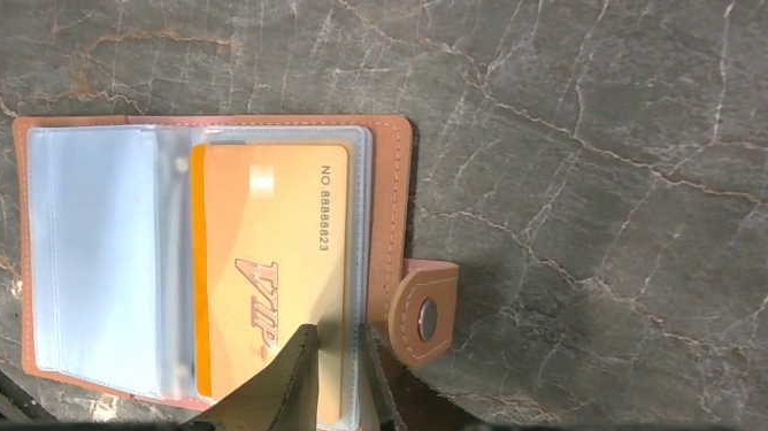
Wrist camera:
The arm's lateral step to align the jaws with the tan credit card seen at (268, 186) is 2.2 centimetres left.
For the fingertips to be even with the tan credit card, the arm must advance 3.8 centimetres.
